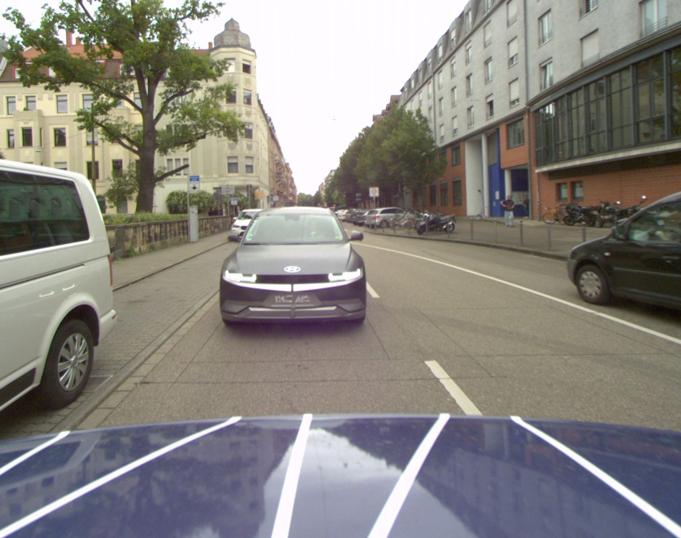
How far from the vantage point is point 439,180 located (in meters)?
37.1

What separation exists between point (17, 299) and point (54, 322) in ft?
1.45

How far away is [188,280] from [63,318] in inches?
270

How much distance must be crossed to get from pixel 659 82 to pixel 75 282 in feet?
65.2

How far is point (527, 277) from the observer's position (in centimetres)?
1015

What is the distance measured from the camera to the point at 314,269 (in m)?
5.18

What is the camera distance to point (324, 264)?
5.29 m

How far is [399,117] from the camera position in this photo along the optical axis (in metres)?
43.1

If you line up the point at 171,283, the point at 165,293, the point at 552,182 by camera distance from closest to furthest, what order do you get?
the point at 165,293, the point at 171,283, the point at 552,182

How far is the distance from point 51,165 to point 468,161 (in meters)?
42.1

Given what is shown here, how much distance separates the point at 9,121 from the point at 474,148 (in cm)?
4707

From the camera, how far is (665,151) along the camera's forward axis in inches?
616

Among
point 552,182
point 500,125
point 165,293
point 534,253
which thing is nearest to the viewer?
point 165,293

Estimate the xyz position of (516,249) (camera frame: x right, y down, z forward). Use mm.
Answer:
(6153, -761, 14936)

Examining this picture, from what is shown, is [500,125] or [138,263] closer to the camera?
[138,263]

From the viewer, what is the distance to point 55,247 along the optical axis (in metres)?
3.14

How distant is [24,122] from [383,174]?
38417 mm

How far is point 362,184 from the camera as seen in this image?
59.4 meters

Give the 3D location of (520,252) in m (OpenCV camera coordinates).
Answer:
(6.03, -0.63, 14.36)

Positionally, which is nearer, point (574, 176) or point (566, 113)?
point (566, 113)

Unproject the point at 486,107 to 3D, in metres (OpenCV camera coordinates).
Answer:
(11.26, -12.65, 31.16)

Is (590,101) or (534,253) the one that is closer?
(534,253)

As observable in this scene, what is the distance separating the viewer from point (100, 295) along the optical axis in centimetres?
376
